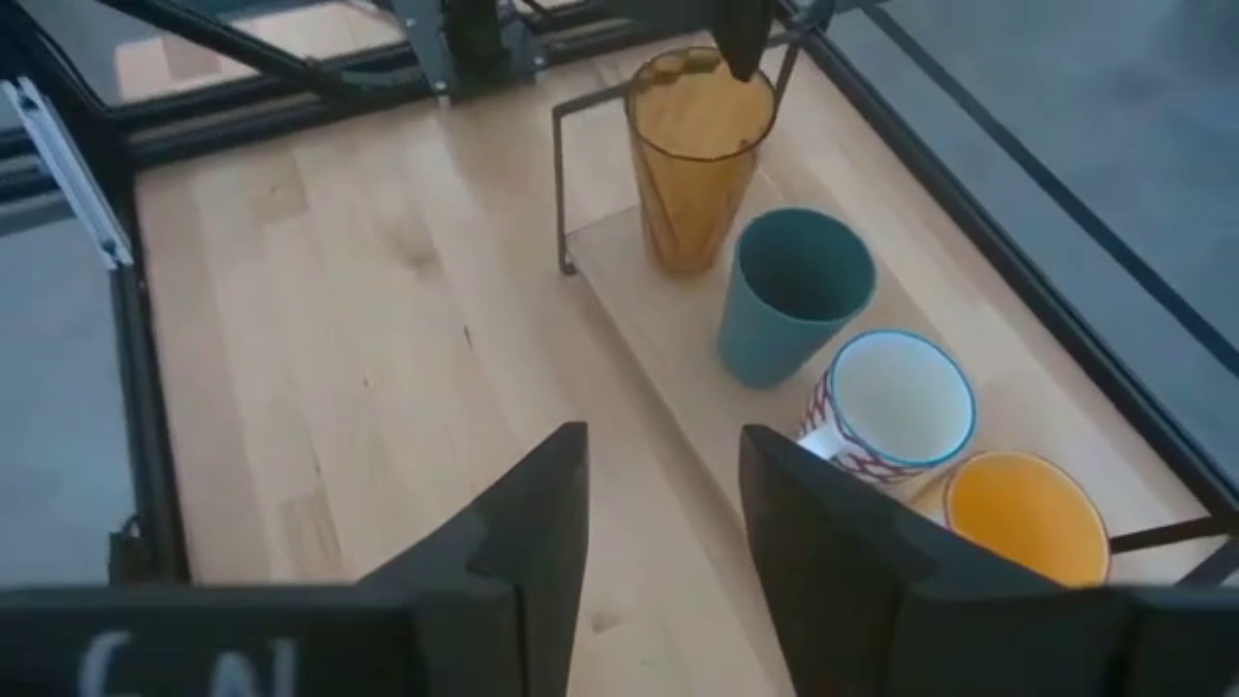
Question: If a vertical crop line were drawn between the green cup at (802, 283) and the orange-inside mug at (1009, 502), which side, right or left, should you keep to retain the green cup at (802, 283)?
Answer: Left.

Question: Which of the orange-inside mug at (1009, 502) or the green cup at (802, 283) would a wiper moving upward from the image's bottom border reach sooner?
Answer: The orange-inside mug.

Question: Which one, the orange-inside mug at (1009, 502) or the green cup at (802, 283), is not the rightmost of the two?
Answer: The green cup.

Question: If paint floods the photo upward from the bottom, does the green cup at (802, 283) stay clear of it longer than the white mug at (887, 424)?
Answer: Yes.

